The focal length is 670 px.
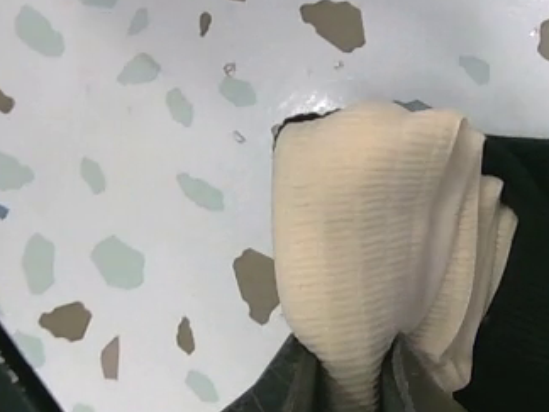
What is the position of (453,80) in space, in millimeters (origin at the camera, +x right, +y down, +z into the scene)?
(42, -29, 155)

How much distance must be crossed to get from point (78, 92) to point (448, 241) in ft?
0.413

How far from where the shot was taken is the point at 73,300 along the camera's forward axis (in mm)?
210

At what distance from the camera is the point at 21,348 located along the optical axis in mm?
220

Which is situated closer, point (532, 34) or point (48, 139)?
point (532, 34)

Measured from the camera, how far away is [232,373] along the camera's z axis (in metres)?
0.183

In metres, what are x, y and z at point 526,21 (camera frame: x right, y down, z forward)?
(0.056, -0.041, 0.147)

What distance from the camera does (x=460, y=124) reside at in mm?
123

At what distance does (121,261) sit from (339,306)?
99 millimetres

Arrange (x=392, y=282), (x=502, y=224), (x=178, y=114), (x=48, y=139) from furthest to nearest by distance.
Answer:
(x=48, y=139)
(x=178, y=114)
(x=502, y=224)
(x=392, y=282)

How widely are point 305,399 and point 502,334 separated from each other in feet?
0.205

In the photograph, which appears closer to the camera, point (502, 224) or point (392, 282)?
point (392, 282)

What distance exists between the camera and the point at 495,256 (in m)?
0.142

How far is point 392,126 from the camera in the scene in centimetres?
12.1

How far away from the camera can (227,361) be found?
18.4cm

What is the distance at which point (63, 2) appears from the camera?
209 millimetres

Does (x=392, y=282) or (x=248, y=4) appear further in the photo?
(x=248, y=4)

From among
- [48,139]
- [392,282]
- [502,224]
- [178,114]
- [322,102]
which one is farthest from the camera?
[48,139]

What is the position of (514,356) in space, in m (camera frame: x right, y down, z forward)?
(0.054, 0.034, 0.143)

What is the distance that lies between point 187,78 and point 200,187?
3.0 cm

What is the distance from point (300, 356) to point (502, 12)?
0.090 metres

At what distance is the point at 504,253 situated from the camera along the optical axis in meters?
0.143

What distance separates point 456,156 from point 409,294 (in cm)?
2.8
